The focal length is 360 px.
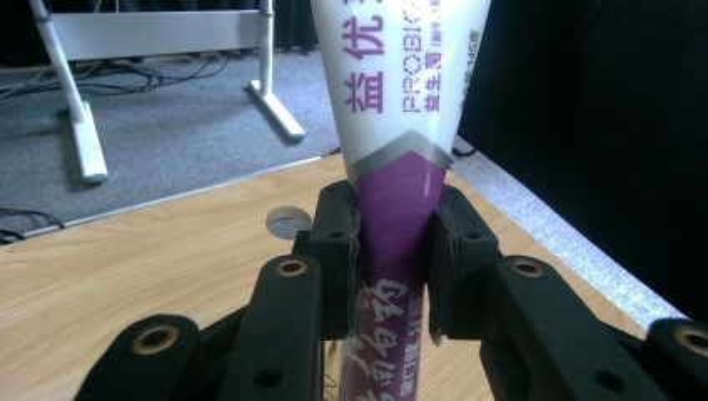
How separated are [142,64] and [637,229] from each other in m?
2.118

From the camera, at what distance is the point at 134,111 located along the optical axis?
1475 mm

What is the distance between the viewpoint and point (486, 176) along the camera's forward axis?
4.820 feet

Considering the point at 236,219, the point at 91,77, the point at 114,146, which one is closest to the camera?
the point at 236,219

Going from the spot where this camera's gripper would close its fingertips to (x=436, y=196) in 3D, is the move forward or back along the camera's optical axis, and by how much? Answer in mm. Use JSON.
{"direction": "back", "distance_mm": 23}

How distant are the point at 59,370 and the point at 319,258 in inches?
11.34

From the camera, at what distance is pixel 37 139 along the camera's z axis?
4.145 feet

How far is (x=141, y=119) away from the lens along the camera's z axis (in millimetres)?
1441

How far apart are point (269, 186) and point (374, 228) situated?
356mm

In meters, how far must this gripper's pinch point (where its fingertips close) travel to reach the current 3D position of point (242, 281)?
0.256

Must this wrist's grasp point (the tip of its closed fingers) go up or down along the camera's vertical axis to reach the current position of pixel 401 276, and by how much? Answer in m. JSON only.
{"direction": "down", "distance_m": 0.017}

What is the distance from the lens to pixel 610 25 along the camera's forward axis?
90.4 centimetres

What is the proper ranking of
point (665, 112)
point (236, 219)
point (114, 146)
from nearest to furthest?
point (236, 219) → point (665, 112) → point (114, 146)

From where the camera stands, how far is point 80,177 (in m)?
1.169

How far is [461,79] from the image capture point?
0.261 feet

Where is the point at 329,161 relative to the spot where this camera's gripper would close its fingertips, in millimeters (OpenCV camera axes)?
(-42, -54, 371)

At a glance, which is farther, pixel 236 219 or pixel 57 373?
pixel 236 219

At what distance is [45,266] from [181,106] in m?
1.410

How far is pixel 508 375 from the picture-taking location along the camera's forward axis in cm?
6.9

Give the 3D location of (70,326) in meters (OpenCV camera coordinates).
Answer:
(-0.218, 0.097, 0.277)

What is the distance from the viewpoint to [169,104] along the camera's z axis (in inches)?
60.99

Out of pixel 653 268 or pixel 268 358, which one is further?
pixel 653 268

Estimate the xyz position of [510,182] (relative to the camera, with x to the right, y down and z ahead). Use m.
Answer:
(0.632, -0.072, 1.466)

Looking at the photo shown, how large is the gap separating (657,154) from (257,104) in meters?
1.456

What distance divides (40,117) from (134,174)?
50.5 centimetres

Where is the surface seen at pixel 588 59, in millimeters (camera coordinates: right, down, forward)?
(631, -381, 967)

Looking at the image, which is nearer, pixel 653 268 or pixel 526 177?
pixel 653 268
